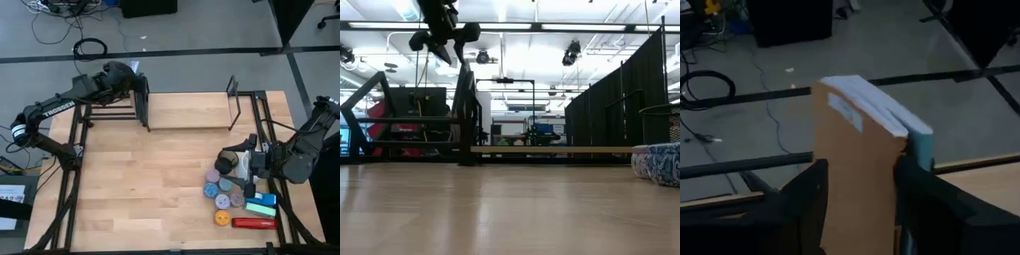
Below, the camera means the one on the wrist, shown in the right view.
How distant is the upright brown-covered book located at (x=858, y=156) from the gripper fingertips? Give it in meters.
0.015
